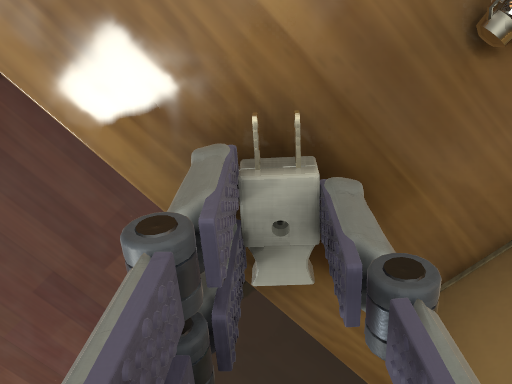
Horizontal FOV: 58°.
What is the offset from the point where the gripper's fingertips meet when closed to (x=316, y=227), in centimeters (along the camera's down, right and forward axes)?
(-0.1, 1.2, 1.2)

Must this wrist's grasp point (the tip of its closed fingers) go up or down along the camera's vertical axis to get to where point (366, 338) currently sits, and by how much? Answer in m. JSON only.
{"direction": "down", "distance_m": 0.021}

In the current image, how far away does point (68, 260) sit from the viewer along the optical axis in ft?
2.562

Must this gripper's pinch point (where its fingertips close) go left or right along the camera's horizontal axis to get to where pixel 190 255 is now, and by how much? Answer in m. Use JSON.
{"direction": "left", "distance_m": 0.020}

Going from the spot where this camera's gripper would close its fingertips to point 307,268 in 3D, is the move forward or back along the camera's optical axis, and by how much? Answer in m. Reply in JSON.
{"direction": "forward", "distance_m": 0.021}

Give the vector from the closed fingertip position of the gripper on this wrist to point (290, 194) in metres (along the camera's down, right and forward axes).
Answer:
(-0.012, 0.003, 0.007)

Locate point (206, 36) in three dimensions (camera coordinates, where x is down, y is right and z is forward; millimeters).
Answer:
(-49, -15, 143)

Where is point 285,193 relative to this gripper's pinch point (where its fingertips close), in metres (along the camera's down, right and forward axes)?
(-0.012, 0.002, 0.007)

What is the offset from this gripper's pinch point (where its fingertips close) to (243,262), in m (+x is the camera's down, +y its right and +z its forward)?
(0.011, -0.011, 0.017)

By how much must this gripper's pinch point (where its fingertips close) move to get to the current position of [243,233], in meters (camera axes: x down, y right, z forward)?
(0.001, -0.011, 0.014)

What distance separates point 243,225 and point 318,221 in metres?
0.024

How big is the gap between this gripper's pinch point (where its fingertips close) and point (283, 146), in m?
0.038

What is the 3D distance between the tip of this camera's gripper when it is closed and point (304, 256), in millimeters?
23

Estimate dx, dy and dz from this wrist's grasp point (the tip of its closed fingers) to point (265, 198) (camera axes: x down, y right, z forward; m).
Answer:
(-0.010, -0.004, 0.008)

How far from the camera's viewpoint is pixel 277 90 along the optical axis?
14.9cm

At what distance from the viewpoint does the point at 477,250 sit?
0.568ft

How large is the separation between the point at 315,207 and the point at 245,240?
25mm

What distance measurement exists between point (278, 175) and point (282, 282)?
0.040 meters

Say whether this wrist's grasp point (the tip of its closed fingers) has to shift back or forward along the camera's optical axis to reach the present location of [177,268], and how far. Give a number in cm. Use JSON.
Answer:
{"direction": "back", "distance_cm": 4.2}

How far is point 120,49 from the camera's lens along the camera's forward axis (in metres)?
0.145
